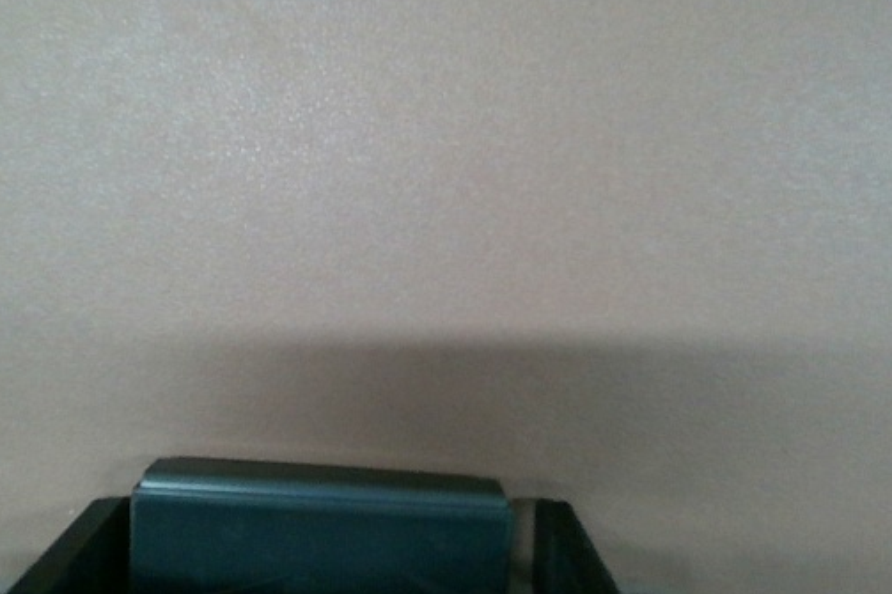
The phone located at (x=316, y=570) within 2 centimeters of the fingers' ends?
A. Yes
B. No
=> B
